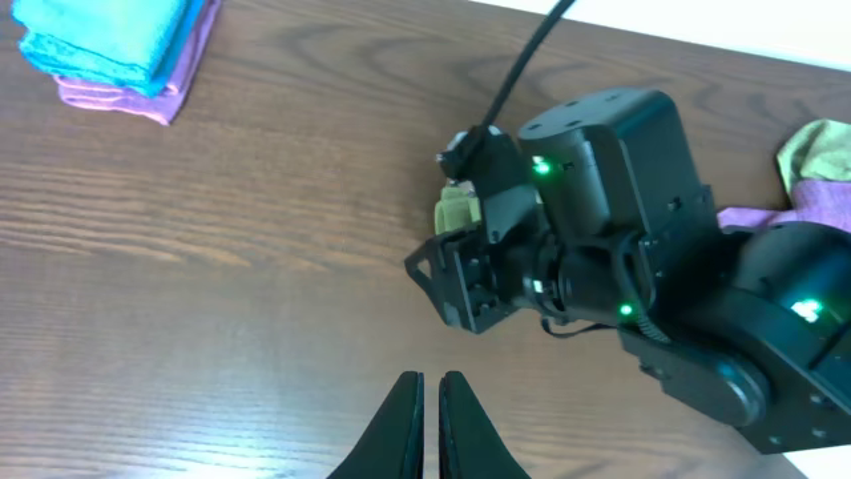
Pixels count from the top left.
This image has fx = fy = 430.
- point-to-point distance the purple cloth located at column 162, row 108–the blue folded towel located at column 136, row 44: 61 mm
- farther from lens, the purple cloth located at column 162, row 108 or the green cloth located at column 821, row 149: the green cloth
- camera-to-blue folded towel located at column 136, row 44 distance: 374 mm
